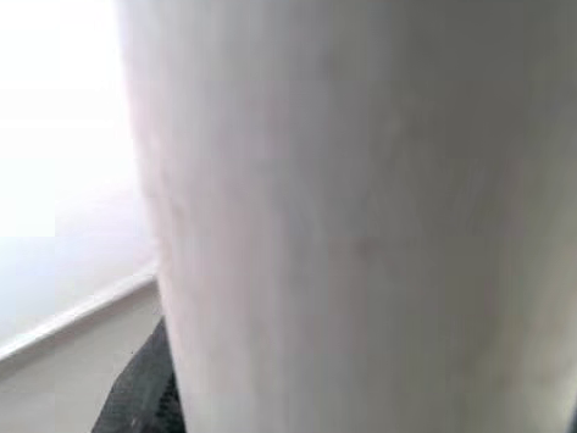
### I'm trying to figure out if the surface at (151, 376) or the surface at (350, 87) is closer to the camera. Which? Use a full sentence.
Of the surface at (151, 376) and the surface at (350, 87), nearest the camera position is the surface at (350, 87).

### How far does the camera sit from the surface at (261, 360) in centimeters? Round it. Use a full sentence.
In this image, the depth of the surface at (261, 360) is roughly 5 centimetres.

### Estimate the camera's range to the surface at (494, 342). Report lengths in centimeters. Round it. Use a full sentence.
The surface at (494, 342) appears at a camera distance of 4 centimetres.

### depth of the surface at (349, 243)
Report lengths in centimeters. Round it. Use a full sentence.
Looking through the camera, the surface at (349, 243) is about 4 centimetres away.

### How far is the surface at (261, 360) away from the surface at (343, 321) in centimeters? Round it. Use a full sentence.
The surface at (343, 321) lies at a distance from the surface at (261, 360) of about 1 centimetre.

